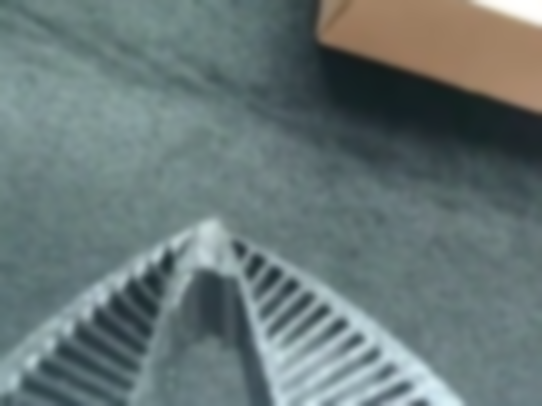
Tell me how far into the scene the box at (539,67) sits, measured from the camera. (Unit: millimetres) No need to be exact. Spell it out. One hundred ninety-eight millimetres
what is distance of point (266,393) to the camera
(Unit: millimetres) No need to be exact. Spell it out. Ninety-six millimetres
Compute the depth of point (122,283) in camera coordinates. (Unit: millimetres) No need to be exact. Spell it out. One hundred eleven millimetres
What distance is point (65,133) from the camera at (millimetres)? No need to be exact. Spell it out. One hundred sixty-five millimetres
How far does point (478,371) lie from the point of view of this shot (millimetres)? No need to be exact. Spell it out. One hundred ninety-one millimetres
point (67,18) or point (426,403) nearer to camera Point (426,403)
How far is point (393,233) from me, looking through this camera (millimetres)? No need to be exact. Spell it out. One hundred ninety-two millimetres
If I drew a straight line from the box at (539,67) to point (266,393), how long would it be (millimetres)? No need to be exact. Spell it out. One hundred forty millimetres
